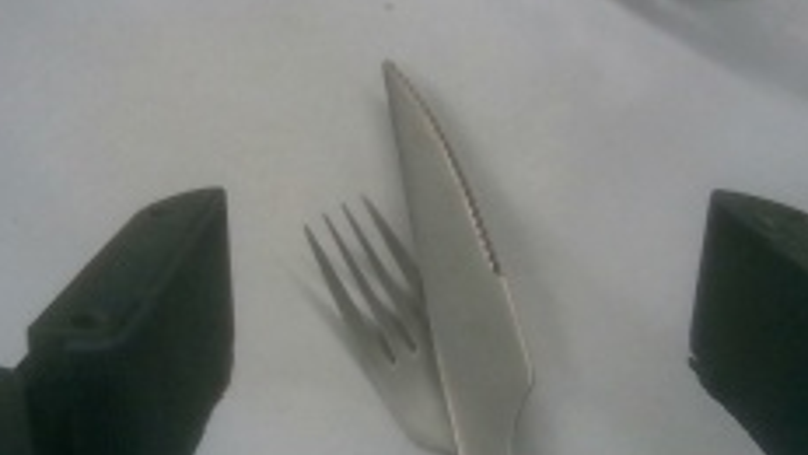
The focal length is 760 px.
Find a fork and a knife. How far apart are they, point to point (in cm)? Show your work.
Fork: pixel (386, 327), depth ≈ 19.4 cm
Knife: pixel (470, 306), depth ≈ 17.9 cm
Difference across the image ≈ 2.1 cm
Depth difference = 19.4 − 17.9 = 1.5 cm
Distance = √(difference across the image² + depth difference²) = √(2.1² + 1.5²) = 2.6 cm
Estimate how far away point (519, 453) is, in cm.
17.5
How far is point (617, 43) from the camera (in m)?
0.223
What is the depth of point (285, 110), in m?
0.232
